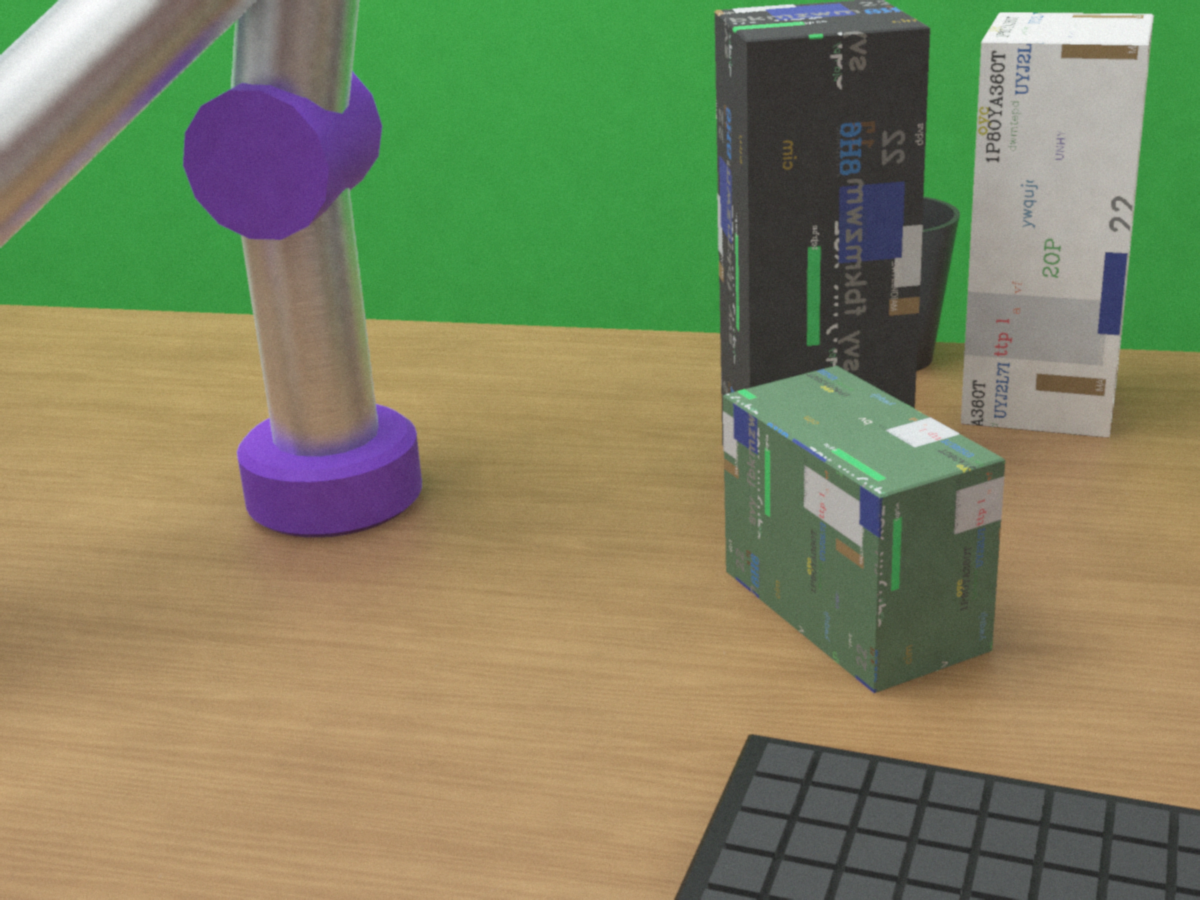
Q1. Camera distance of pixel column 39, row 568?
(a) 39.4 inches
(b) 27.8 inches
A1. b

Q2. Estimate depth: the box @ column 820, row 191.
(a) 26.0 inches
(b) 12.5 inches
(c) 6.0 inches
A2. a

Q3. How far into the scene is pixel column 797, row 325, counting from the camera?
(a) 12.4 inches
(b) 27.0 inches
(c) 8.4 inches
(d) 18.3 inches
A3. b

Q4. Depth-wise, pixel column 242, row 281 or pixel column 933, row 495: which comes first?
(a) pixel column 242, row 281
(b) pixel column 933, row 495
A4. b

Q5. distance from camera to pixel column 333, row 103?
(a) 25.9 inches
(b) 49.1 inches
A5. a

